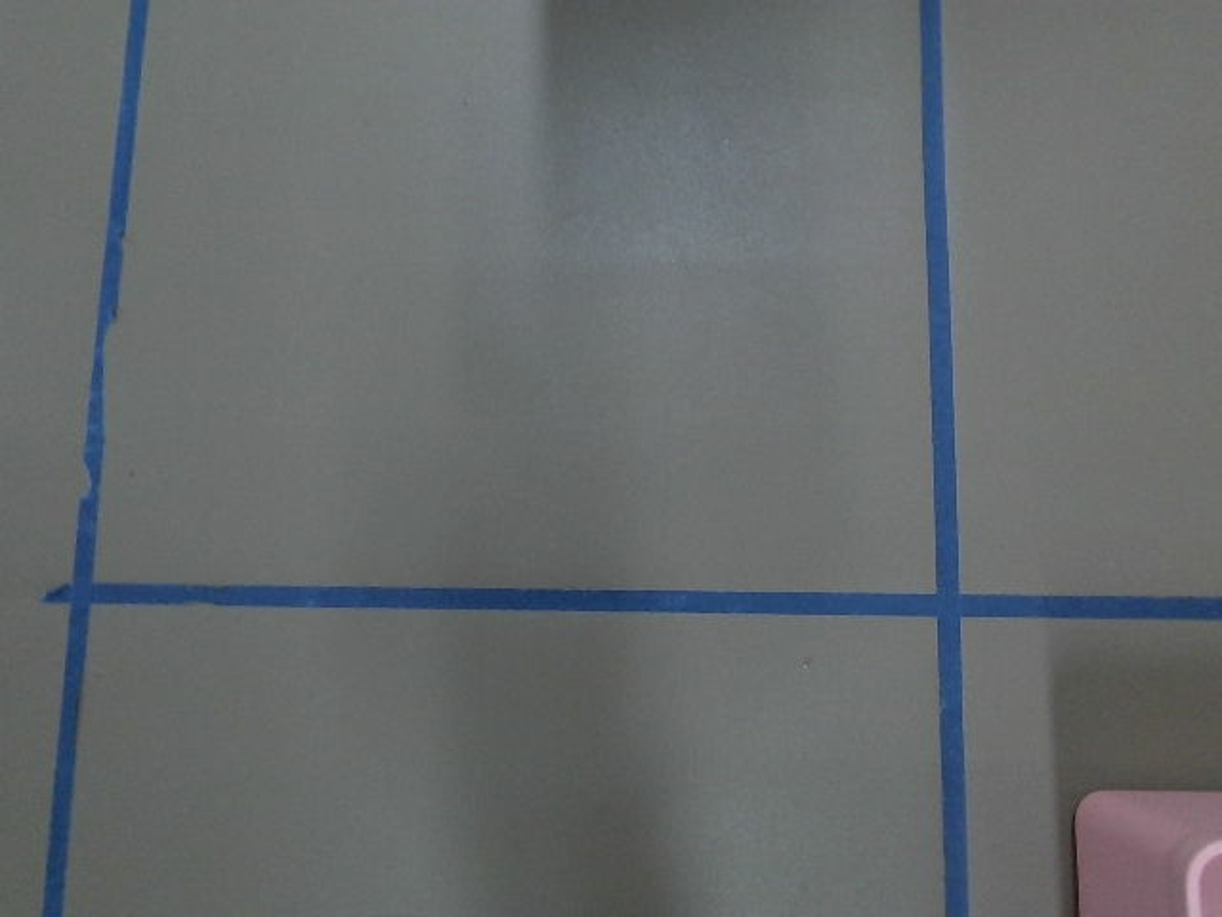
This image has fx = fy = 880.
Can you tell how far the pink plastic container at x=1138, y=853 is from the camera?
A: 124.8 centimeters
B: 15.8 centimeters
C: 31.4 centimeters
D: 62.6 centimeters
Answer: C: 31.4 centimeters
